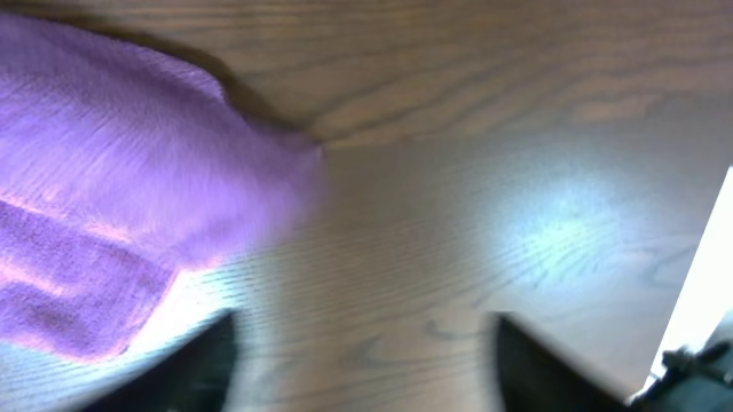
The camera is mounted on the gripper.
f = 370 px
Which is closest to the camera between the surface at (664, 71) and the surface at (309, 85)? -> surface at (309, 85)
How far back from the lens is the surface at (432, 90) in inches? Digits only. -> 10.6
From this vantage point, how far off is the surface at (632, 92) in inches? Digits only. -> 13.3
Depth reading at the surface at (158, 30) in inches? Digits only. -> 7.9
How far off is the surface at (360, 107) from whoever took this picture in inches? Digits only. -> 10.1
